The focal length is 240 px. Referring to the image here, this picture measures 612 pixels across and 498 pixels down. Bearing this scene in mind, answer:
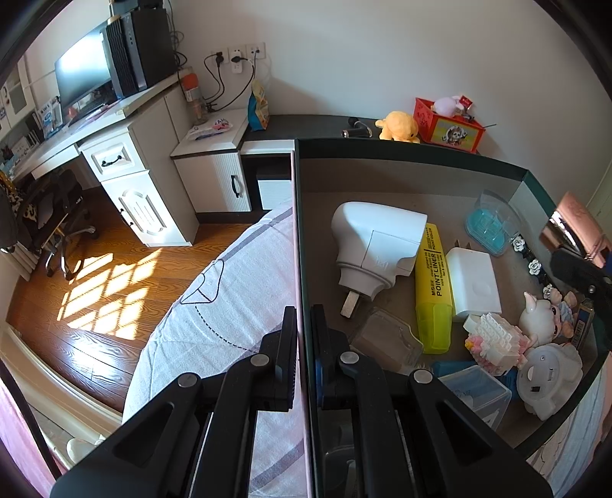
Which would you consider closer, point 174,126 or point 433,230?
point 433,230

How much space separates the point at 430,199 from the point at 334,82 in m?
1.007

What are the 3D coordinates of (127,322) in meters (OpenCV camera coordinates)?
(-0.804, 0.323, 0.837)

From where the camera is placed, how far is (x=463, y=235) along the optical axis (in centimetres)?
17.7

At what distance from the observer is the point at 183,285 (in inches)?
37.68

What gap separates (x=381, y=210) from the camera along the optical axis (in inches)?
4.88

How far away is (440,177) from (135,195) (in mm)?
1006

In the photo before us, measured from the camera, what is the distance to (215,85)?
86.4 cm

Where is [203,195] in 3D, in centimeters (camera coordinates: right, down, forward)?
(-44.9, -26.2, 99.6)

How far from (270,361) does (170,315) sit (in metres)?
0.110

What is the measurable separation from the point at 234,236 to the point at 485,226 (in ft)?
3.476

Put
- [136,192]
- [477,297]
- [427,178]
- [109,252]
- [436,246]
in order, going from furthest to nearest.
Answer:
[109,252] > [136,192] > [427,178] > [436,246] > [477,297]

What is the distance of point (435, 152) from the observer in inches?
6.68

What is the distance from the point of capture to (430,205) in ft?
0.646

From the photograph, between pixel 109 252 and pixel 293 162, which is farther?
pixel 109 252

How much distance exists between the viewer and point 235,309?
0.146 m

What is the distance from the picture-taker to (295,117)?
1.002 meters

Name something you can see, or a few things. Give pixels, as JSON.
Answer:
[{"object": "office chair", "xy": [57, 226]}]
